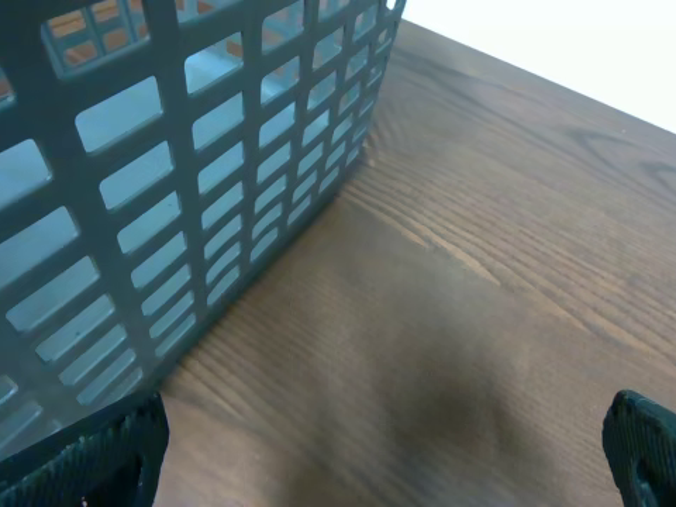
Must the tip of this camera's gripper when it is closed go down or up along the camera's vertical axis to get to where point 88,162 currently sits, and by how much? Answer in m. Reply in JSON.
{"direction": "up", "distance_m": 0.058}

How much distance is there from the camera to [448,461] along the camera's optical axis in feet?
0.839

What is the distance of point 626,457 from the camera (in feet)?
0.269

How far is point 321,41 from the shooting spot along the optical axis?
0.206 m

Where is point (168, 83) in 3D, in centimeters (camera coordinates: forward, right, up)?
(13.5, -4.8, 4.8)

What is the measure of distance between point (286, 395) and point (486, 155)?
295 millimetres

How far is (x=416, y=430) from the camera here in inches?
10.46

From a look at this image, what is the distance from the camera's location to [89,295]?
0.155 m

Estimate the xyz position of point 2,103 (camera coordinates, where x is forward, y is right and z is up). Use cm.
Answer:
(10.0, -6.8, 3.1)

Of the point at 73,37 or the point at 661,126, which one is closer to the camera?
the point at 73,37

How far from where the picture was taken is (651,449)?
7.4 centimetres

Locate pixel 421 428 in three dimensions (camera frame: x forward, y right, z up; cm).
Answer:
(26.6, 5.0, -10.4)

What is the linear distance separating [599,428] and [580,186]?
237mm

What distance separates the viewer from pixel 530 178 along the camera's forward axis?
41.6 cm

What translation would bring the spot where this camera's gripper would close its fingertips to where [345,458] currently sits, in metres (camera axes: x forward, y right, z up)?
(0.159, -0.004, -0.080)

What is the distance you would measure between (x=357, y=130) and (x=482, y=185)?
14.9 cm

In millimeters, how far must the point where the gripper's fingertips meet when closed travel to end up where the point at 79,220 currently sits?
99

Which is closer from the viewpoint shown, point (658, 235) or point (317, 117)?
point (317, 117)

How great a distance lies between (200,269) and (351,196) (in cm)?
18.5

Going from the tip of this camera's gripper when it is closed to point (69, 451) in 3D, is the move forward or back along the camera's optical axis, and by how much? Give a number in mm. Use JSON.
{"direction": "back", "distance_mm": 20}

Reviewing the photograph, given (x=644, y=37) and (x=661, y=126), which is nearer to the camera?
(x=644, y=37)

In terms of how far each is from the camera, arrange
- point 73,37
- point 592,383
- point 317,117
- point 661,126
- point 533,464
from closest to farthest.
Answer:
1. point 317,117
2. point 533,464
3. point 592,383
4. point 73,37
5. point 661,126

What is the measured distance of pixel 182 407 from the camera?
0.264 metres

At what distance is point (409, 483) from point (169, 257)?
0.173m

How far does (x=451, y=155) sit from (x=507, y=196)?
2.63 inches

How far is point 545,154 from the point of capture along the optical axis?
44.2 cm

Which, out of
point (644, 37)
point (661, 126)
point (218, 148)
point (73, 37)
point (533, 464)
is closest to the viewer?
point (218, 148)
